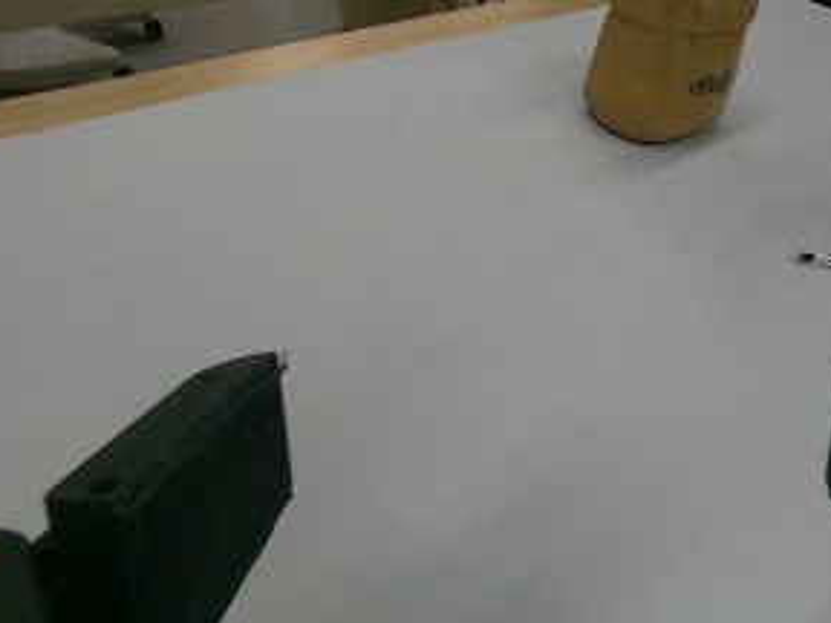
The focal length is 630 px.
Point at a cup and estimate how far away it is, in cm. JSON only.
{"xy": [670, 79], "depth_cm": 32.1}
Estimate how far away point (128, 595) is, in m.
0.061
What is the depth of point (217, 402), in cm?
7.9
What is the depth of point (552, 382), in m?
0.223
